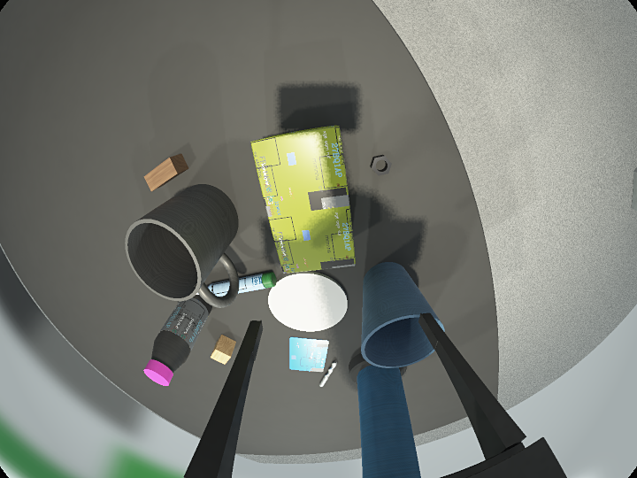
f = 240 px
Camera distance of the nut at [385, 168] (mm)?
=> Approximately 202 millimeters
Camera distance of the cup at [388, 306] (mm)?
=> Approximately 184 millimeters
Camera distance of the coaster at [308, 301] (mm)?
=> Approximately 276 millimeters
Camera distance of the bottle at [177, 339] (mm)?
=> Approximately 214 millimeters
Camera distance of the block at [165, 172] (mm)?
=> Approximately 191 millimeters
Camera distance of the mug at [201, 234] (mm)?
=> Approximately 166 millimeters
